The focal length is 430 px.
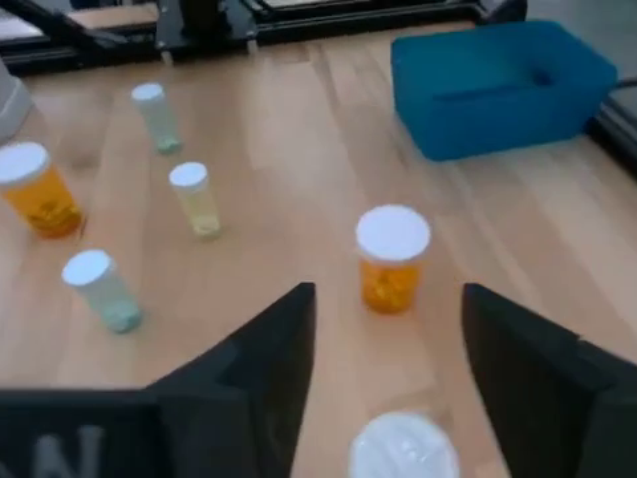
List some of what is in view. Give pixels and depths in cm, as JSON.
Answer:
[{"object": "amber bottle", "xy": [390, 258], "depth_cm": 25.1}]

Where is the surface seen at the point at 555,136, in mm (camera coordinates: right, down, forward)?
(235, -102, 409)

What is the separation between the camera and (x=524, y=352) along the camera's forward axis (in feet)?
0.24

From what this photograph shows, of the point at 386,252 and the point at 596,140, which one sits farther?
the point at 596,140

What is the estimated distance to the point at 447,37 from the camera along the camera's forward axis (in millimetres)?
440

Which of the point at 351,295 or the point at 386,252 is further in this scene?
the point at 351,295

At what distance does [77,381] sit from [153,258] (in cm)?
10.3

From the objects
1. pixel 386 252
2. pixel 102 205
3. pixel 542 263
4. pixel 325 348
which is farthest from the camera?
pixel 102 205

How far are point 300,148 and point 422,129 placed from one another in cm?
12.3

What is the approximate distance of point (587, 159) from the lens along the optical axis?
0.40 m

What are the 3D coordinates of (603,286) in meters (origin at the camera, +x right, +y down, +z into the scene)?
(0.214, 0.035, 0.307)

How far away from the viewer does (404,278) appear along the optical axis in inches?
10.61

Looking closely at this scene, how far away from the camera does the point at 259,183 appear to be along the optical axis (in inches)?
15.84

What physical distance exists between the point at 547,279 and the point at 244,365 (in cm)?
30.7

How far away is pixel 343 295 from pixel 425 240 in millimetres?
85

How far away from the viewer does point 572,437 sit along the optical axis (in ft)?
0.20

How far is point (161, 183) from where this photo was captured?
41.0cm

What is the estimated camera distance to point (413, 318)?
0.30 m
